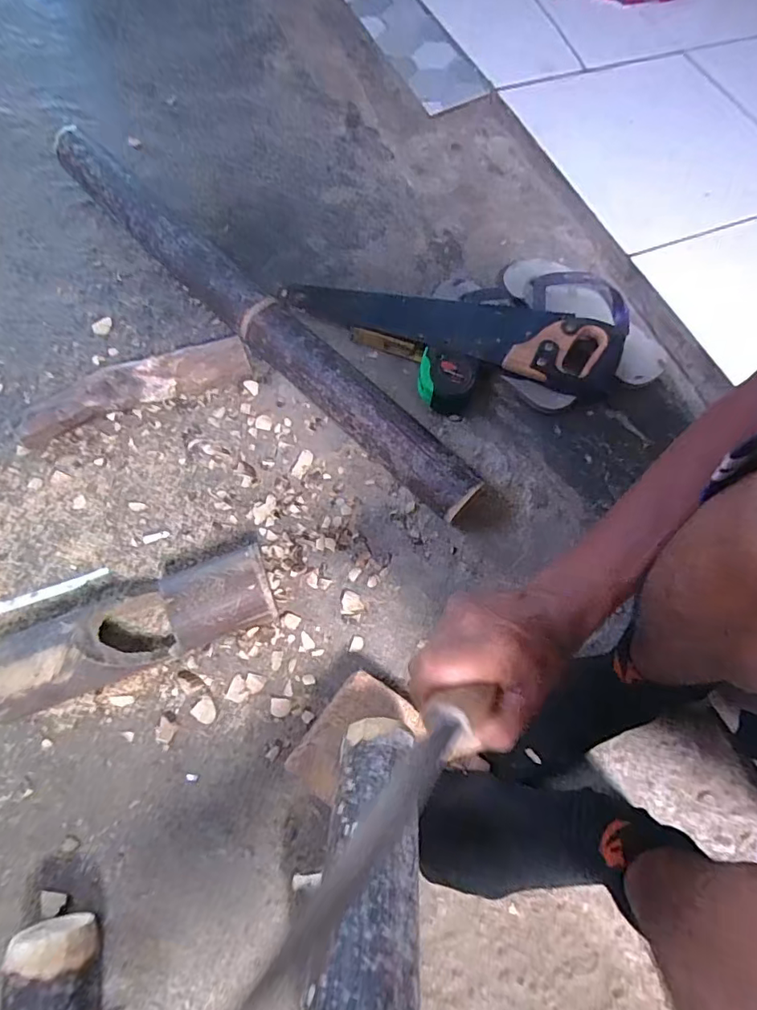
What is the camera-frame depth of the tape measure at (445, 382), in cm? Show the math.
Edge pixels: (455, 353), (436, 413)
True span across the line of sight ≈ 8.4 cm
Span in pixels = √((455 - 436)² + (413 - 353)²) = 63 px
Focal length ≈ 500 px
Distance = focal length × true span / span in pixels = 500 × 8.4 / 63 = 66.7 cm
